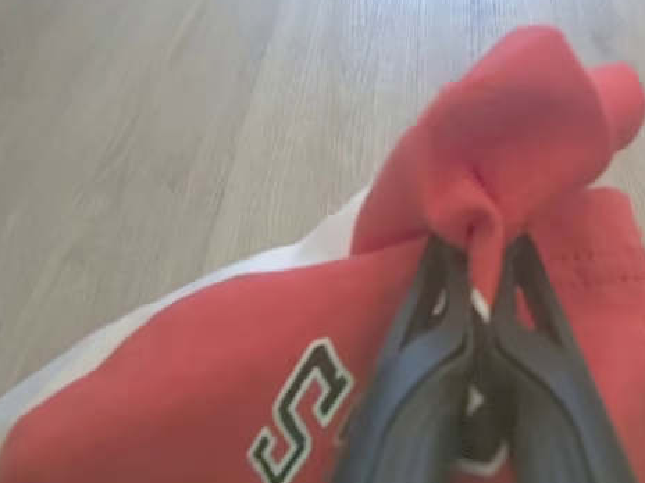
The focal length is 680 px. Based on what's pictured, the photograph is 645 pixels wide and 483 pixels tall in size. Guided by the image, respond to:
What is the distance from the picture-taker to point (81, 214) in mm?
724

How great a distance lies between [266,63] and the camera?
0.845 m

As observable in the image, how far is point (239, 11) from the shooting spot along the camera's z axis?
0.915m

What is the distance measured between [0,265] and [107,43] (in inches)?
12.82

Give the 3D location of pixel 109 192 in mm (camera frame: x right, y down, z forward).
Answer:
(-205, -52, 739)

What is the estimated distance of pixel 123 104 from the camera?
2.675 ft

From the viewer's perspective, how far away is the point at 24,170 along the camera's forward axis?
766 mm

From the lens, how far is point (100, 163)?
0.764 metres

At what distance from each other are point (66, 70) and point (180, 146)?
20.0 centimetres

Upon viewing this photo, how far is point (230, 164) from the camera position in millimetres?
744

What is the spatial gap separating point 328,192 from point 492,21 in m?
0.363

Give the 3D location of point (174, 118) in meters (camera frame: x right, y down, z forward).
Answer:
(-0.159, -0.137, 0.794)

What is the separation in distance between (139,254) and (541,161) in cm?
61.7

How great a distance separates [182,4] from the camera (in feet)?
3.050

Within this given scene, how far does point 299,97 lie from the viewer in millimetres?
802

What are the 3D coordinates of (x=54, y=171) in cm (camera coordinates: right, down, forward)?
(-26.2, -7.4, 76.2)

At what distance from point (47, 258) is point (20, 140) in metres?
0.171

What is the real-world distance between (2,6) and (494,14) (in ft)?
2.072
